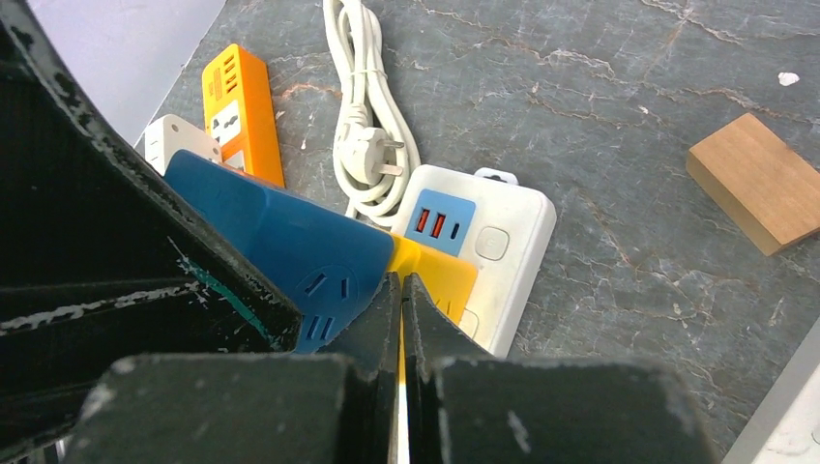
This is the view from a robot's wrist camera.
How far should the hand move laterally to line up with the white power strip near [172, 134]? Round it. left by 16 cm
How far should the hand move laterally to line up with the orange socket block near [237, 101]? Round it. left by 13 cm
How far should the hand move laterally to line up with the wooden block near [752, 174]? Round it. right by 13 cm
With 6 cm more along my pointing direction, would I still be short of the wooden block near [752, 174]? no
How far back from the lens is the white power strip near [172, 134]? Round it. roughly 28 cm
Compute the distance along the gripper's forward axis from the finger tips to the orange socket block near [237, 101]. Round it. roughly 21 cm
